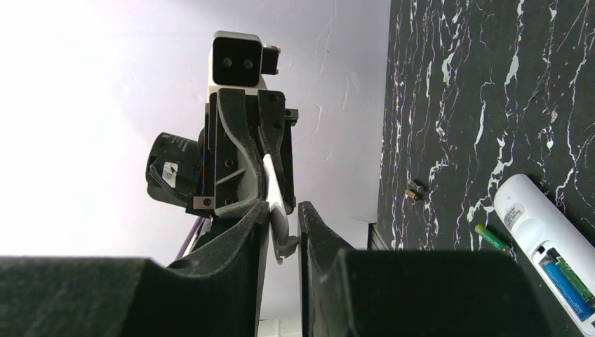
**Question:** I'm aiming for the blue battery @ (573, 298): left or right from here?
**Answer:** To center on the blue battery @ (573, 298), the arm must translate right.

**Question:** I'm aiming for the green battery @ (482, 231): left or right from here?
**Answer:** To center on the green battery @ (482, 231), the arm must translate right.

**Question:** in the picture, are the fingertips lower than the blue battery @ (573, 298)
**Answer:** No.

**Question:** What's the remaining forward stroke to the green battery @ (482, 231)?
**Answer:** Along the gripper's pointing direction, the green battery @ (482, 231) lies ahead of the fingertips by 0.073 m.

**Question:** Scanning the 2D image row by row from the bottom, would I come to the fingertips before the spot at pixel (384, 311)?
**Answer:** No.

